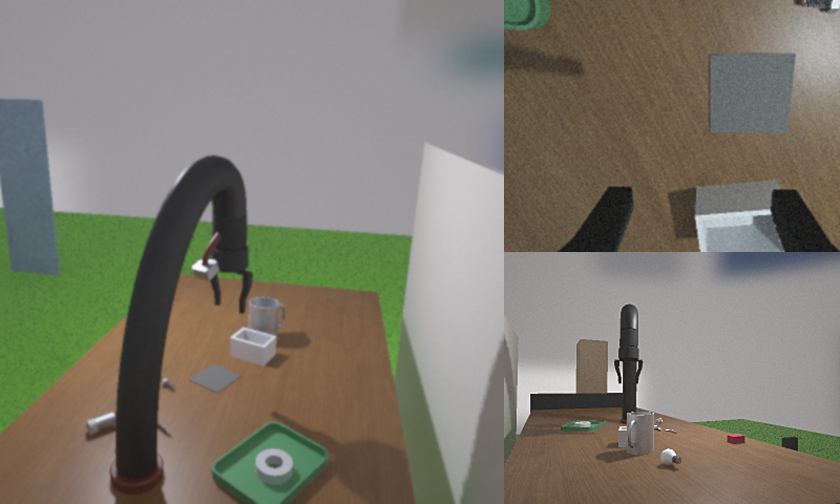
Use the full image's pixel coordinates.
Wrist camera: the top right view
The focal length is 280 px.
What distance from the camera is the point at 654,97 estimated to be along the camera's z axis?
30.9cm

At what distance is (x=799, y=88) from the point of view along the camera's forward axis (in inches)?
11.26

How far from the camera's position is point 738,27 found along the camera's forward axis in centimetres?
27.0

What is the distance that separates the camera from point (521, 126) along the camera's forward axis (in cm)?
34.0

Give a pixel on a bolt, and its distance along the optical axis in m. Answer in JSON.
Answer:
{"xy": [823, 2], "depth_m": 0.241}

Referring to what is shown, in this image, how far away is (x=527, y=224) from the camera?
1.300 feet

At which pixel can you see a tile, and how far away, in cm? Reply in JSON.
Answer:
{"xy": [751, 93], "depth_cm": 29.2}

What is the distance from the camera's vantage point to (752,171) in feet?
1.084

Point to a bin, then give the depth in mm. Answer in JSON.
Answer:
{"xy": [738, 231], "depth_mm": 350}

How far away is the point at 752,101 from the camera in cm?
29.5
